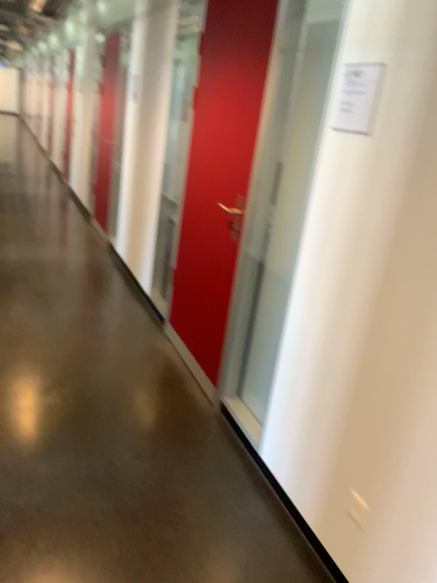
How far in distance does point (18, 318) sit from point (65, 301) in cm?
50

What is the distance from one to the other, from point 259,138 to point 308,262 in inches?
30.5

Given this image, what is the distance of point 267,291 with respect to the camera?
252cm

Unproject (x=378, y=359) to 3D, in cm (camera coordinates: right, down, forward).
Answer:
(50, 21, 164)

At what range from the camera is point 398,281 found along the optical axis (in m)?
1.59

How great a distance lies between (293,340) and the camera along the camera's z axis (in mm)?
2022

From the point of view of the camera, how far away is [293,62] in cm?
222

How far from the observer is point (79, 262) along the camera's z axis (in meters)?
4.83

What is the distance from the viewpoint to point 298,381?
6.56 feet

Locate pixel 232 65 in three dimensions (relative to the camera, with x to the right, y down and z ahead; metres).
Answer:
(0.07, -1.10, 2.51)

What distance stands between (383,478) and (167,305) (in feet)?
6.59

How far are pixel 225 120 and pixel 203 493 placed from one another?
1.73 metres

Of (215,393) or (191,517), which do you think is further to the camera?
(215,393)

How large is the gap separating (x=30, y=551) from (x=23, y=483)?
35 centimetres

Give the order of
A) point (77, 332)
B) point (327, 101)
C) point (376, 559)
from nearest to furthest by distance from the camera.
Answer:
1. point (376, 559)
2. point (327, 101)
3. point (77, 332)

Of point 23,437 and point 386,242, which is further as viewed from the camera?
point 23,437

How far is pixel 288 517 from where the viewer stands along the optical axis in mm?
2120

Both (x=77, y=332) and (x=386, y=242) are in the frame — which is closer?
(x=386, y=242)

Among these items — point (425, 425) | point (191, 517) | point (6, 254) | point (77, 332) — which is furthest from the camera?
point (6, 254)

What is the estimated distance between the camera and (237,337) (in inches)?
106

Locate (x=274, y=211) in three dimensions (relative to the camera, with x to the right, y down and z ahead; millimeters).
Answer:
(265, -382, 2474)

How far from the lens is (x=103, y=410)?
8.64 ft

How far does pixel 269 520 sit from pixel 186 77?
286 cm
